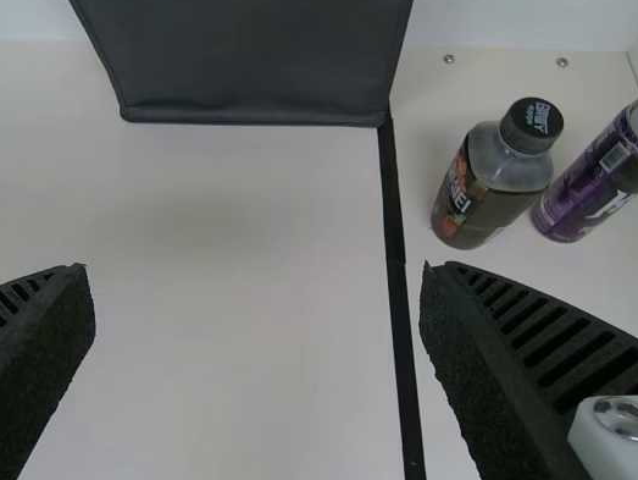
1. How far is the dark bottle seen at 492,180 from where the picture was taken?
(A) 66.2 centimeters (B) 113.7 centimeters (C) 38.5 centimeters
(C) 38.5 centimeters
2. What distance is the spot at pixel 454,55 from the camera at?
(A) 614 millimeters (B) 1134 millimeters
(A) 614 millimeters
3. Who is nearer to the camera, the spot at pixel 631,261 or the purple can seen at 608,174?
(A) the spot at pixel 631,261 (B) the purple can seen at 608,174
(B) the purple can seen at 608,174
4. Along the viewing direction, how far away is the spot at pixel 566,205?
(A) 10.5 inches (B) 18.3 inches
(B) 18.3 inches
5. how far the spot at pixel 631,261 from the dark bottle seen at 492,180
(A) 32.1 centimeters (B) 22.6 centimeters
(B) 22.6 centimeters
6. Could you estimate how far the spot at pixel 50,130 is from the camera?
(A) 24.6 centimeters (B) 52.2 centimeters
(B) 52.2 centimeters
